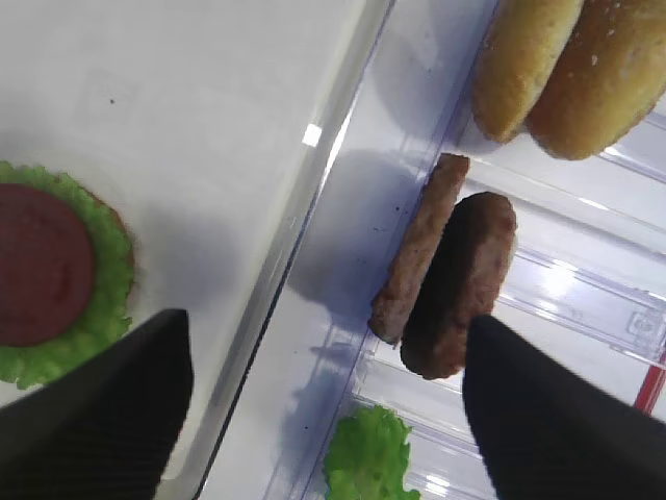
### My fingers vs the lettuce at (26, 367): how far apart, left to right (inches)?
6.4 left

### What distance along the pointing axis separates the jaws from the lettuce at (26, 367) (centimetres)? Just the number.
12.3

